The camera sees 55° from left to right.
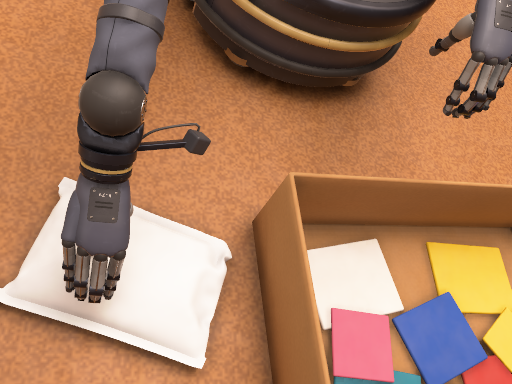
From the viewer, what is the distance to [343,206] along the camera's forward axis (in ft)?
2.787

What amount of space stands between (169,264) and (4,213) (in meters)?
0.263

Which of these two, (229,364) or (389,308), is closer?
(229,364)

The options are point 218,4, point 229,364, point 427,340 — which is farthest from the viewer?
point 218,4

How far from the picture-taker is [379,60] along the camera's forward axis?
3.402 ft

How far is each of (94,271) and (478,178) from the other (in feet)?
2.912

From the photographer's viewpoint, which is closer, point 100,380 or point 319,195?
point 100,380

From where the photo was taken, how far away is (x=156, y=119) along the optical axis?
91.0cm

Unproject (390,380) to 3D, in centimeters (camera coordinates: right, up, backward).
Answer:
(21.9, -30.6, -79.6)

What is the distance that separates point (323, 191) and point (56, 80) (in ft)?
1.693

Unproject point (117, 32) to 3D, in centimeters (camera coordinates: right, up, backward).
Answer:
(-14.8, 17.0, -52.3)

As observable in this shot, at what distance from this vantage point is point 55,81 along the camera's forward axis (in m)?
0.878

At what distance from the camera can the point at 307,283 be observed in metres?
0.652

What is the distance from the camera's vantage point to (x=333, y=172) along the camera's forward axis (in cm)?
98.8

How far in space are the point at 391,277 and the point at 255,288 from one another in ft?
0.857

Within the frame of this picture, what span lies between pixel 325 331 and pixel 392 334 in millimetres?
129

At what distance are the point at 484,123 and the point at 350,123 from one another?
39.2 cm

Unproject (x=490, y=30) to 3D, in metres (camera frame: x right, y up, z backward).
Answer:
(0.316, 0.218, -0.661)

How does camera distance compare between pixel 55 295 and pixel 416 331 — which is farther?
pixel 416 331

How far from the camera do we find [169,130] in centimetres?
90.8

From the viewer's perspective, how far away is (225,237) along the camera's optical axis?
84.4cm

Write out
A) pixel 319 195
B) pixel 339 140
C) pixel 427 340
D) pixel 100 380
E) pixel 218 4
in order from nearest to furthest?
pixel 100 380 < pixel 319 195 < pixel 427 340 < pixel 218 4 < pixel 339 140

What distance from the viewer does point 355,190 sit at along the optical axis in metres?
0.797
